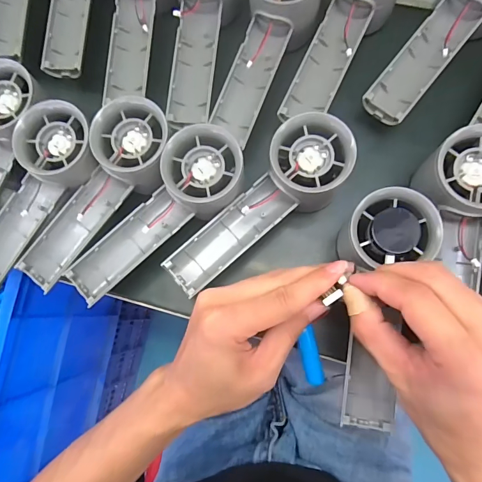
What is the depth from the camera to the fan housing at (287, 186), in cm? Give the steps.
Edge pixels: (341, 120), (188, 299)
Real span across the view ≈ 16.9 cm
Span in pixels = √((341 − 188)² + (299 − 120)²) = 235 px
Focal length ≈ 370 px
Distance from the camera = focal length × real span / span in pixels = 370 × 16.9 / 235 = 26.6 cm
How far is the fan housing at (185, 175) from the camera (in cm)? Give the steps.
Edge pixels: (66, 276), (240, 147)
Real span across the view ≈ 16.4 cm
Span in pixels = √((240 − 66)² + (276 − 147)²) = 217 px
Distance from the camera = focal length × real span / span in pixels = 370 × 16.4 / 217 = 28.0 cm
